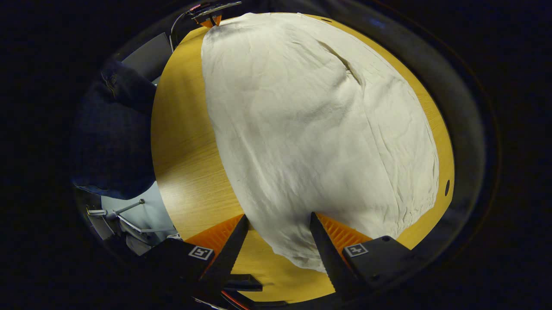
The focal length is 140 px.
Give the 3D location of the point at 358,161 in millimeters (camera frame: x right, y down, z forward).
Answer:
(86, 4, 129)

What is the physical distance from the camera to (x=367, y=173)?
0.416 ft

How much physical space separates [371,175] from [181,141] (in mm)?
234

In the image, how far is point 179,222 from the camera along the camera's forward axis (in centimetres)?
14.6

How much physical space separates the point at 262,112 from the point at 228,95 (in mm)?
53

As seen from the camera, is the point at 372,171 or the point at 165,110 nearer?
the point at 372,171

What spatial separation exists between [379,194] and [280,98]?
165 mm

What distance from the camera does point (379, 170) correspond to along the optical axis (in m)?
0.126

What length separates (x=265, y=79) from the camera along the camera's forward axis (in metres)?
0.140

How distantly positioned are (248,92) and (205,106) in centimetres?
5.8

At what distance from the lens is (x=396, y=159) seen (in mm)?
122

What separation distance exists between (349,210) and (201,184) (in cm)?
17.2

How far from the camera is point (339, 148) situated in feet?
0.432

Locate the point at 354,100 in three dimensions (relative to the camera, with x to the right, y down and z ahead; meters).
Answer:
(0.090, -0.076, 0.130)

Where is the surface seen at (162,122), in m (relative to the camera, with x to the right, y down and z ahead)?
(-0.177, -0.064, 0.155)

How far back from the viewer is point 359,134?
13.0 cm

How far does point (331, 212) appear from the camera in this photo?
0.131 meters

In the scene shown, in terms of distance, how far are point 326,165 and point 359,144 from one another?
4.6 cm

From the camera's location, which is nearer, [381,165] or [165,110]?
[381,165]

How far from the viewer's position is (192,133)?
14.7 centimetres
